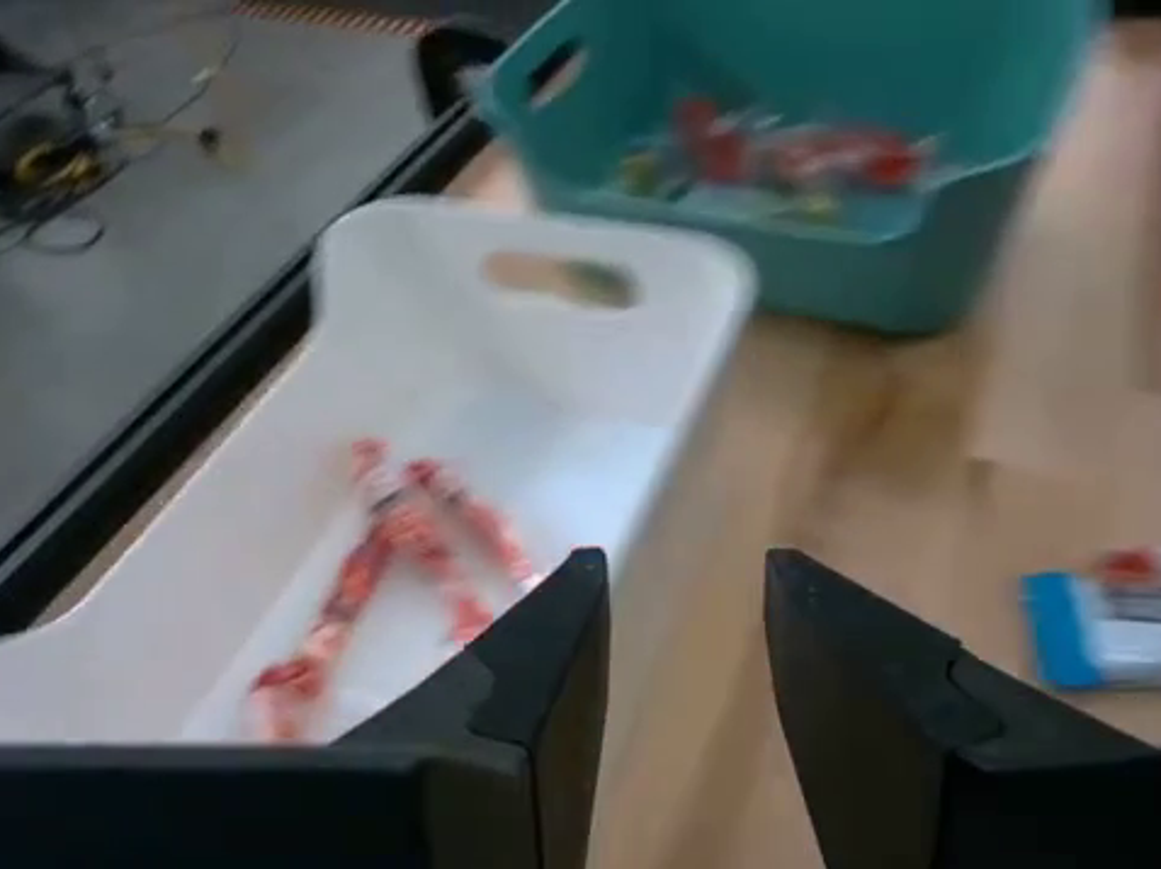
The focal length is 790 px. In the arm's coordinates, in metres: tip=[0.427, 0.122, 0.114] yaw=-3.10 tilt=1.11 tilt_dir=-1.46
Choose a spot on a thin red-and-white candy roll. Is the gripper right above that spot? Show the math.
Thin red-and-white candy roll: pixel (428, 474)
Where the gripper would land: (723, 841)
Offset right in the picture ≈ -0.086 m
Offset up in the picture ≈ 0.112 m
Picture right, in the arm's axes = (cos(yaw), sin(yaw)) = (cos(-3.10), sin(-3.10)) = (-0.999, -0.042)
Picture up, in the arm's axes = (-sin(yaw), cos(yaw)) = (0.042, -0.999)
Move = offset right × picture right + offset up × picture up = -0.086 × (-0.999, -0.042) + 0.112 × (0.042, -0.999) = (0.091, -0.108) m
New position = tip + move = (0.427, 0.122) + (0.091, -0.108) = (0.518, 0.014) m
Length of the move = √(0.091² + (-0.108)²) = 0.141 m
Lined up (within 0.02 m)? 0.141 ≥ 0.02, so no
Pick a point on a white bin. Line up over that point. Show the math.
White bin: pixel (530, 387)
Where the gripper would land: (723, 841)
Offset right in the picture ≈ -0.053 m
Offset up in the picture ≈ 0.143 m
Picture right, in the arm's axes = (cos(yaw), sin(yaw)) = (cos(-3.10), sin(-3.10)) = (-0.999, -0.042)
Picture up, in the arm's axes = (-sin(yaw), cos(yaw)) = (0.042, -0.999)
Move = offset right × picture right + offset up × picture up = -0.053 × (-0.999, -0.042) + 0.143 × (0.042, -0.999) = (0.059, -0.141) m
New position = tip + move = (0.427, 0.122) + (0.059, -0.141) = (0.486, -0.019) m
Length of the move = √(0.059² + (-0.141)²) = 0.153 m
Lined up before moving (within 0.02 m)? 0.153 ≥ 0.02, so no
